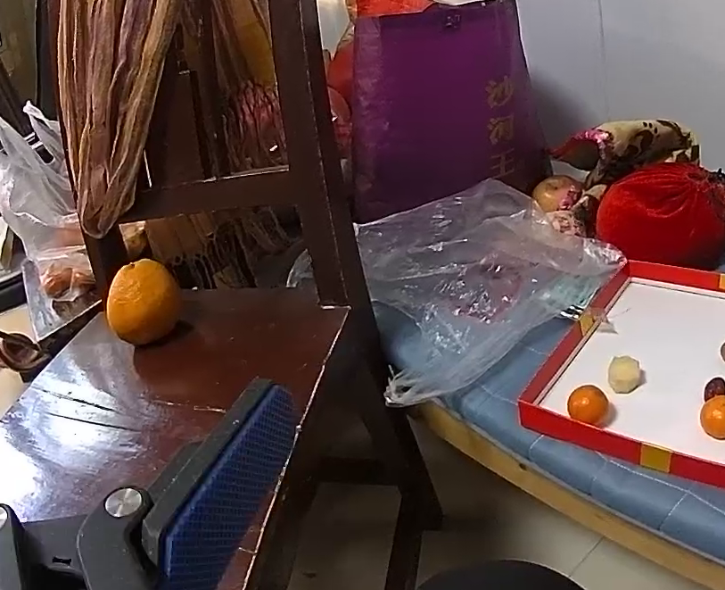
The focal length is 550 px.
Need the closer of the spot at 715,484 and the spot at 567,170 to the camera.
The spot at 715,484.
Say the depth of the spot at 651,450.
Approx. 34.8 cm.
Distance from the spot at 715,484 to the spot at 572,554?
Approx. 40.0 cm.
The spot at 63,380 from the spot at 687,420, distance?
Approx. 61.0 cm.
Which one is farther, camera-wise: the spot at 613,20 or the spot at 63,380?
The spot at 613,20.
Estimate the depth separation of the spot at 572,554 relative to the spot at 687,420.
Approx. 27.7 cm.
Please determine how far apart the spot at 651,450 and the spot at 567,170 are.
Approx. 53.4 cm.
